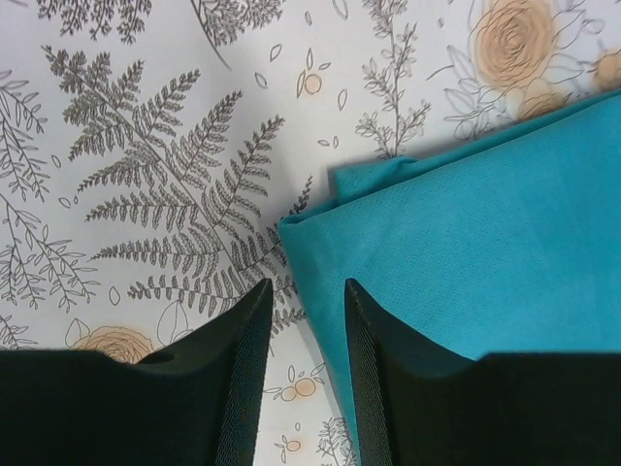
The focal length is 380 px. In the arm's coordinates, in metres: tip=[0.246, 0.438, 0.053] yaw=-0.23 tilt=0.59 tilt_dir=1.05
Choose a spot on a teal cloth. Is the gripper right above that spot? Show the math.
Teal cloth: pixel (486, 242)
Spot straight below the gripper: (300, 269)
Offset right in the picture: about 0.085 m
Offset up in the picture: about 0.008 m
Picture right, in the arm's axes = (cos(yaw), sin(yaw)) = (cos(-0.23), sin(-0.23)) = (0.974, -0.228)
Picture up, in the arm's axes = (-sin(yaw), cos(yaw)) = (0.228, 0.974)
Move = offset right * picture right + offset up * picture up = 0.085 * (0.974, -0.228) + 0.008 * (0.228, 0.974) = (0.085, -0.012) m
New position = tip + move = (0.246, 0.438) + (0.085, -0.012) = (0.331, 0.426) m
Length of the move = sqrt(0.085^2 + (-0.012)^2) = 0.086 m
Lined up (within 0.02 m)? 0.086 >= 0.02, so no
